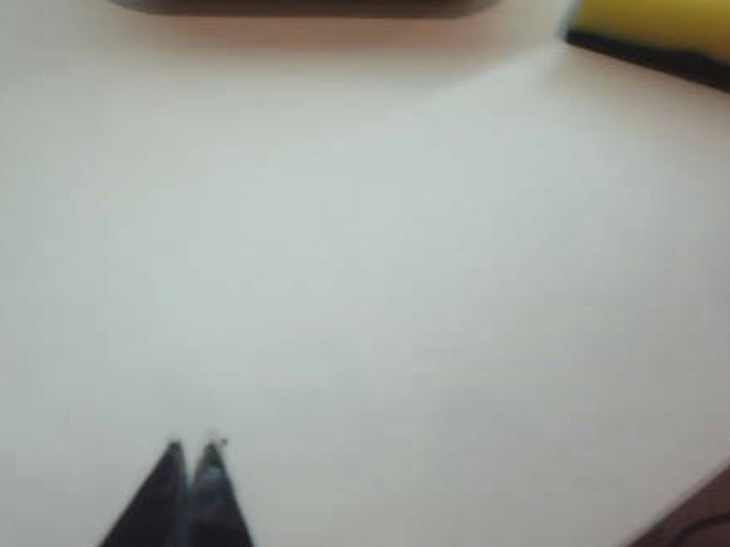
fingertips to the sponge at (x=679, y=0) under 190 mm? No
